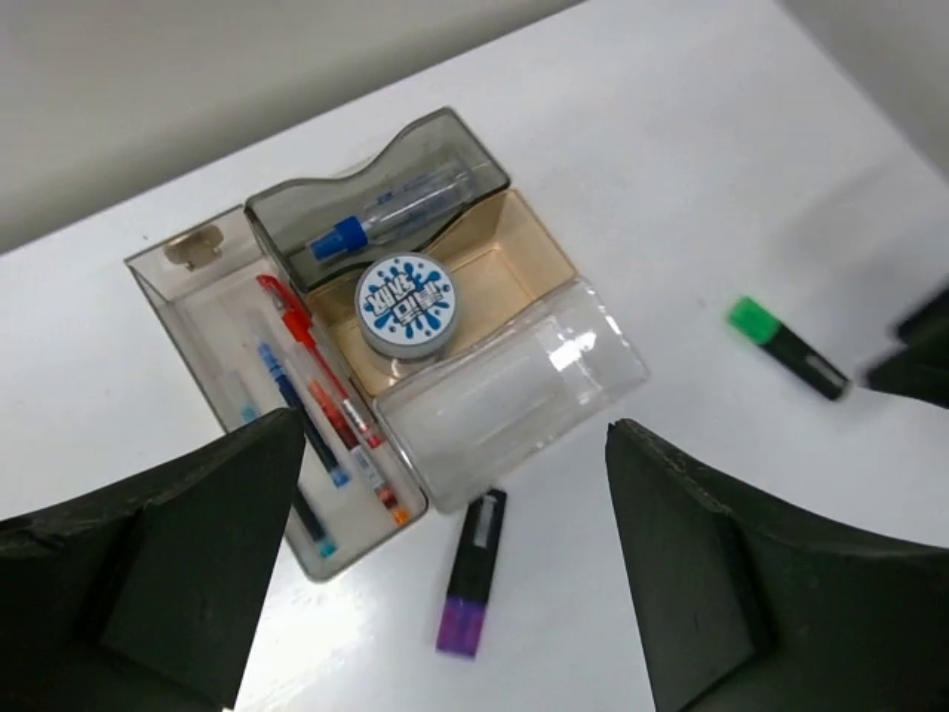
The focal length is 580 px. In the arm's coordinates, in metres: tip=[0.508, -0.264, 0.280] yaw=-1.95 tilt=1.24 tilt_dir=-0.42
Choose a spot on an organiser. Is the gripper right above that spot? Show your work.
Organiser: at (258, 315)
Spot straight below the gripper: (416, 520)
Offset right in the image: about -0.119 m
Offset up in the image: about 0.138 m
Image right, in the arm's axes = (cos(yaw), sin(yaw)) = (cos(-1.95), sin(-1.95)) = (-0.370, -0.929)
Image up, in the arm's axes = (-sin(yaw), cos(yaw)) = (0.929, -0.370)
Move = offset right * image right + offset up * image up = -0.119 * (-0.370, -0.929) + 0.138 * (0.929, -0.370) = (0.172, 0.059) m
New position = tip + move = (0.508, -0.264) + (0.172, 0.059) = (0.680, -0.205) m
Distance to move = sqrt(0.172^2 + 0.059^2) = 0.182 m
Lined up (within 0.02 m)? 0.182 >= 0.02, so no
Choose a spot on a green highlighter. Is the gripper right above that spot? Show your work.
Green highlighter: at (749, 318)
Spot straight below the gripper: (416, 520)
Offset right in the image: about 0.250 m
Offset up in the image: about 0.156 m
Image right, in the arm's axes = (cos(yaw), sin(yaw)) = (cos(-1.95), sin(-1.95)) = (-0.370, -0.929)
Image up, in the arm's axes = (-sin(yaw), cos(yaw)) = (0.929, -0.370)
Move = offset right * image right + offset up * image up = 0.250 * (-0.370, -0.929) + 0.156 * (0.929, -0.370) = (0.052, -0.290) m
New position = tip + move = (0.508, -0.264) + (0.052, -0.290) = (0.560, -0.554) m
Distance to move = sqrt(0.052^2 + (-0.290)^2) = 0.295 m
Lined up (within 0.02 m)? 0.295 >= 0.02, so no
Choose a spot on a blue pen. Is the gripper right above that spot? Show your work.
Blue pen: at (235, 386)
Spot straight below the gripper: (416, 520)
Offset right in the image: about -0.128 m
Offset up in the image: about 0.084 m
Image right, in the arm's axes = (cos(yaw), sin(yaw)) = (cos(-1.95), sin(-1.95)) = (-0.370, -0.929)
Image up, in the arm's axes = (-sin(yaw), cos(yaw)) = (0.929, -0.370)
Move = offset right * image right + offset up * image up = -0.128 * (-0.370, -0.929) + 0.084 * (0.929, -0.370) = (0.125, 0.088) m
New position = tip + move = (0.508, -0.264) + (0.125, 0.088) = (0.633, -0.176) m
Distance to move = sqrt(0.125^2 + 0.088^2) = 0.153 m
Lined up (within 0.02 m)? 0.153 >= 0.02, so no
